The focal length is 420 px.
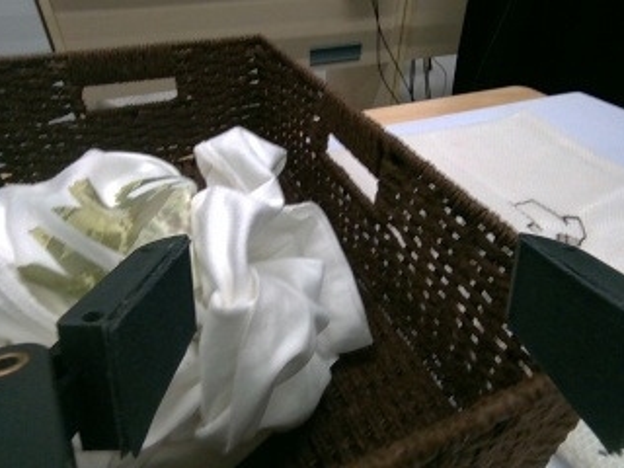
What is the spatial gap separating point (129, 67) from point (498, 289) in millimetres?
337

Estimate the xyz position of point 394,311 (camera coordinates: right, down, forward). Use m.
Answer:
(0.052, 0.049, 0.268)

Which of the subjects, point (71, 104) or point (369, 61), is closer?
point (71, 104)

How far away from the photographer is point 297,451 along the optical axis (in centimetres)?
21.1

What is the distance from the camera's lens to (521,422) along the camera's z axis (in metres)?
0.14

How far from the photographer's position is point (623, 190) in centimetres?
41.4

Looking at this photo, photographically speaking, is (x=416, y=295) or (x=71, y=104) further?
(x=71, y=104)

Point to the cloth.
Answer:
(256, 293)

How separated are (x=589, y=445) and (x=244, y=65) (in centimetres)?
37.9

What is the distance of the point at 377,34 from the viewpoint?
1539 millimetres

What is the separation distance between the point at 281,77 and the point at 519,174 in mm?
259

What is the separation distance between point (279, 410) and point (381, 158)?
146 millimetres

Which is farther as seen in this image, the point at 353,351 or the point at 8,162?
the point at 8,162

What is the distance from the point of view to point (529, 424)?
0.15m

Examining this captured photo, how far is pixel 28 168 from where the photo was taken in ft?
1.18

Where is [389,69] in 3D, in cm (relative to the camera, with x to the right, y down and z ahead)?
(30.2, -64.5, 165.7)

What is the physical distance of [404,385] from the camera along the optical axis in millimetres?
240

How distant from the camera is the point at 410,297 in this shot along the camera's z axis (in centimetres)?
25.0
